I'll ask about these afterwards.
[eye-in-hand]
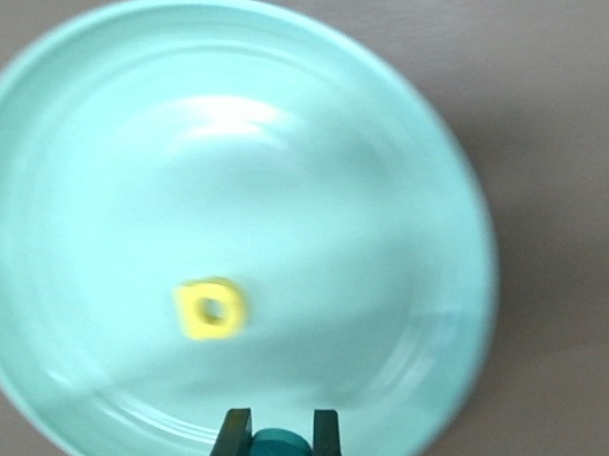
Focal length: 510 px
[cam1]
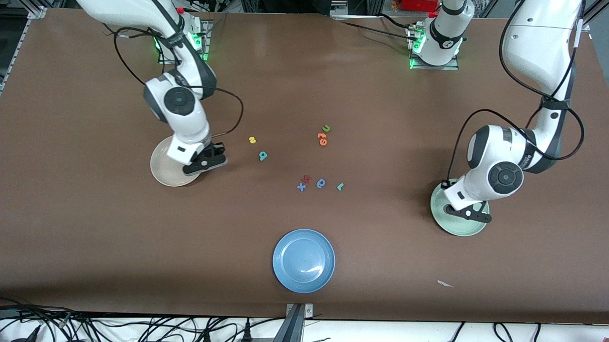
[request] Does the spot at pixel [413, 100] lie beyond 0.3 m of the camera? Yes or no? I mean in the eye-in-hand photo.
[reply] no
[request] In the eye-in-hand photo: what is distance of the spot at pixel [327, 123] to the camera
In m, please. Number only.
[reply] 0.178
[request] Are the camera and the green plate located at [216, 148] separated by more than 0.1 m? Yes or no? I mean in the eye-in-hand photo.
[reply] yes
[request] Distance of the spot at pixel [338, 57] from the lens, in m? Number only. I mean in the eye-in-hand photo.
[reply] 0.160
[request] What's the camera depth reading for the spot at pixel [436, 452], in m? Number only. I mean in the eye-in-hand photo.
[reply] 0.216
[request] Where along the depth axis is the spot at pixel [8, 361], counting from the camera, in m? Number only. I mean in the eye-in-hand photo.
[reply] 0.202
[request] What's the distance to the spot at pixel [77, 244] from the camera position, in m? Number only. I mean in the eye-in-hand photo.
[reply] 0.203
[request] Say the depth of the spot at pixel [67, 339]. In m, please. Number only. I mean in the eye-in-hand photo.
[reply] 0.211
